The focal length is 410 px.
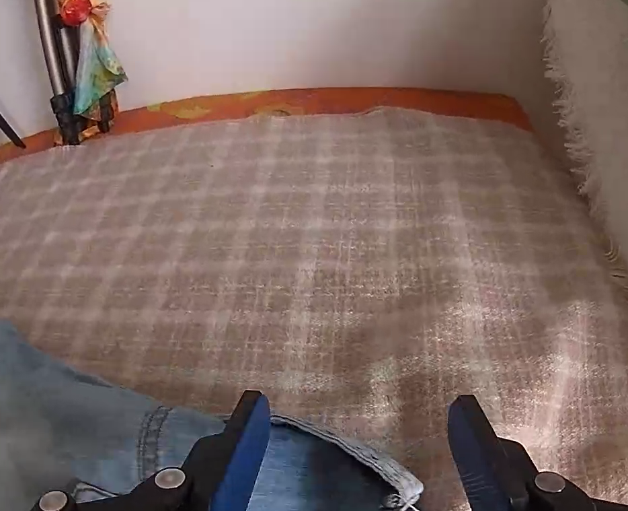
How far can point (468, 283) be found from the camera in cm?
23.8

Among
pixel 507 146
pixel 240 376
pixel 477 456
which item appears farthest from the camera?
pixel 507 146

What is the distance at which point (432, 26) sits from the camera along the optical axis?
0.398m

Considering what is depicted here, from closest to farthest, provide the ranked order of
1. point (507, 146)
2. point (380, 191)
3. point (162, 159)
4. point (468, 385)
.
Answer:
point (468, 385) < point (380, 191) < point (507, 146) < point (162, 159)

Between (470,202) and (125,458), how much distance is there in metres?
0.271

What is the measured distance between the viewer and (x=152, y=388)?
212mm

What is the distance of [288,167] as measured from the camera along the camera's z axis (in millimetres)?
343

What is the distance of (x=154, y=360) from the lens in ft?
0.740

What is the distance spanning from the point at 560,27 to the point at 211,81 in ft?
1.272

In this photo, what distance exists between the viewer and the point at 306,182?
12.86 inches

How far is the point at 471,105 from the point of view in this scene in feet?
1.380

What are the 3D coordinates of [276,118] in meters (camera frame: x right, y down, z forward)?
(-0.040, -0.139, 0.408)

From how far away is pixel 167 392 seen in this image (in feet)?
0.689

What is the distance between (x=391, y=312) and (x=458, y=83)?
13.48 inches

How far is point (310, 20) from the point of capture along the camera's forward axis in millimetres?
408

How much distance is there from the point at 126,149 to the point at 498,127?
15.12 inches

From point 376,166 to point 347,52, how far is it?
0.188m

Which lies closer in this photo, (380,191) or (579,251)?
(579,251)

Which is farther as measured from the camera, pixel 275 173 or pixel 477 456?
pixel 275 173

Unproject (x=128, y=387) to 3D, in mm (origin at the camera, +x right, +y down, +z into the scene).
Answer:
(-109, 73, 215)

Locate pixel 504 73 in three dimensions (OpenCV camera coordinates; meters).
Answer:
(0.218, -0.220, 0.421)

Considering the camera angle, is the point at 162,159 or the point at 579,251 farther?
the point at 162,159

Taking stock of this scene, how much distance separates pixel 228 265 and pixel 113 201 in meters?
0.154
